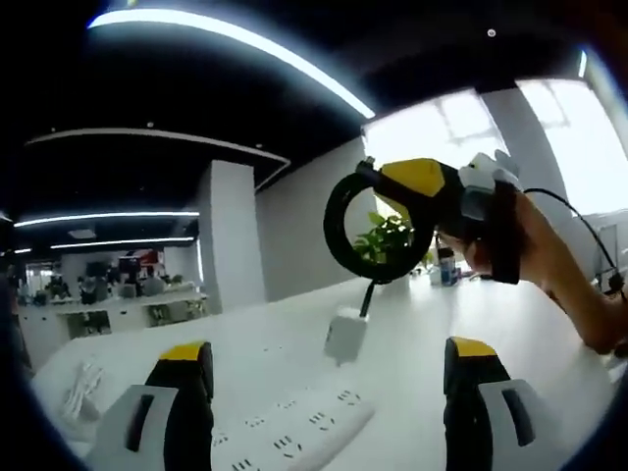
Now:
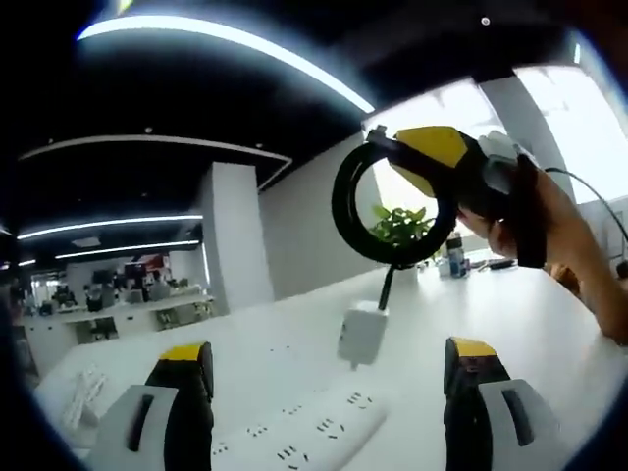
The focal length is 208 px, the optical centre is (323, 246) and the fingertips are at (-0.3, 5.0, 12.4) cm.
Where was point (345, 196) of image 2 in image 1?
[335, 222]
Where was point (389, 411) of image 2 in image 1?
[376, 408]
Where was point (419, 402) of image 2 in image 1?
[404, 400]
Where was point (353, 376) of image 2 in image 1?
[338, 376]
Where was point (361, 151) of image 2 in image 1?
[350, 180]
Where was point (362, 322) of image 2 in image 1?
[346, 327]
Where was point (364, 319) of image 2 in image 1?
[348, 324]
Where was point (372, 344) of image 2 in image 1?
[353, 349]
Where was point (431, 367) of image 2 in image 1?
[416, 369]
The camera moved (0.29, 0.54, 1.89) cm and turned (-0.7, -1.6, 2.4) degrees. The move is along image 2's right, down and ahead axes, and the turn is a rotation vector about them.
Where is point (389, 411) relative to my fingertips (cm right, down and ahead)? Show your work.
Match in image 1: (376, 408)
Lens distortion: too large to triangulate
Depth by eye ≈ 14.9 cm
Right of the camera ≈ 6.5 cm
Down from the camera ≈ 16.2 cm
From the fingertips = (right, down, depth) - fingertips = (6.5, 16.2, 14.9) - (-0.3, 5.0, 12.4) = (6.8, 11.2, 2.5) cm
Between the fingers? no
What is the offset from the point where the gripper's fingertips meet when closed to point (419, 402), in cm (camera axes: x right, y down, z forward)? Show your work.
Match in image 1: (404, 400)
Lens distortion: too large to triangulate
Depth by eye ≈ 14.7 cm
Right of the camera ≈ 9.6 cm
Down from the camera ≈ 15.6 cm
From the fingertips = (right, down, depth) - fingertips = (9.6, 15.6, 14.7) - (-0.3, 5.0, 12.4) = (9.9, 10.6, 2.3) cm
Between the fingers? no
